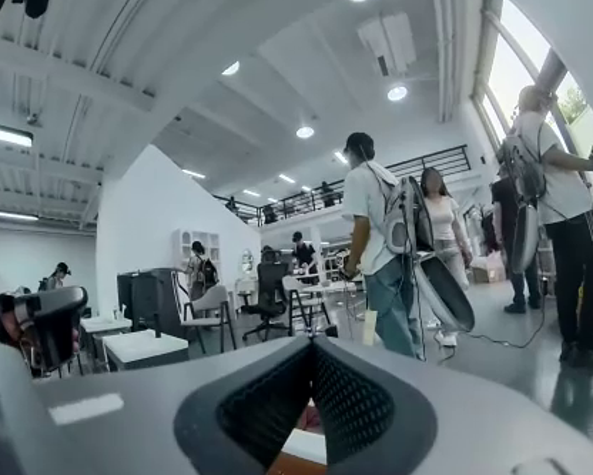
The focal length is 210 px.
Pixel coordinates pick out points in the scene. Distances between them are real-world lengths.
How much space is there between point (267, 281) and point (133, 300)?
1.92 meters

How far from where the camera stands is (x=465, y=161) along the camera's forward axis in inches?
195.31

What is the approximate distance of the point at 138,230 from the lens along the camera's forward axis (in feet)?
11.24

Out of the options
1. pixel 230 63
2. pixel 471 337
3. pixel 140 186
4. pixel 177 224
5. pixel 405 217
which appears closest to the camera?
pixel 405 217

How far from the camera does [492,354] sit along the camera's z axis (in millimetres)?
1166

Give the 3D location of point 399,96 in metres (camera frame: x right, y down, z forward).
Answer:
(2.685, -3.742, 4.719)

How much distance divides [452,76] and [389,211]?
17.356ft

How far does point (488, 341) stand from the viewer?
1376mm

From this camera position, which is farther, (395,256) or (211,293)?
(211,293)

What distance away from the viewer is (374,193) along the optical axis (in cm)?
111.3

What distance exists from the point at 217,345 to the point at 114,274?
5.765ft

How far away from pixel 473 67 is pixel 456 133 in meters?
2.24

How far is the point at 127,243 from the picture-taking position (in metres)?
3.15

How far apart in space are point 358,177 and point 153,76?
2070mm

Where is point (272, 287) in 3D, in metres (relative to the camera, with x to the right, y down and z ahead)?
(-0.313, 0.657, 2.806)

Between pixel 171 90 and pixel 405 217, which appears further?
pixel 171 90

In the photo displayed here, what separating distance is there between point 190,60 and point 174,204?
3.45 meters

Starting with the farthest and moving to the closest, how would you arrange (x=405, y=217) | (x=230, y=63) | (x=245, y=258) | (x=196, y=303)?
(x=245, y=258)
(x=196, y=303)
(x=230, y=63)
(x=405, y=217)

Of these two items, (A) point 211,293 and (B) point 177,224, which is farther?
(B) point 177,224

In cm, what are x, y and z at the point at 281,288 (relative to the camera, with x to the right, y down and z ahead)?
(-20.6, 69.5, 288.2)

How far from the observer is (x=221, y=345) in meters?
2.04

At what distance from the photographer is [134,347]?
116.7 centimetres

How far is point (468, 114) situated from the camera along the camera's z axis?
4125mm
